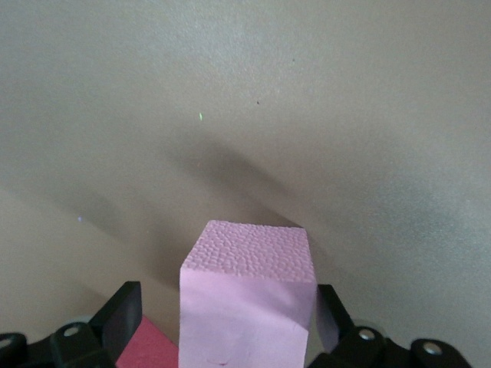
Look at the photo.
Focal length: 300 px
**Question:** From which side of the photo should a sideways-moving cover start so that the red block @ 145,349 stays visible longer than the loose pink block @ 249,299, left or right?
**Answer:** right

**Question:** In a right-to-left scan of the image, is the red block @ 145,349 met after or before the midpoint?
**Answer:** after

**Question:** Suppose a person claims the loose pink block @ 249,299 is closer to the lens than the red block @ 145,349. Is that person wrong or right?
**Answer:** right

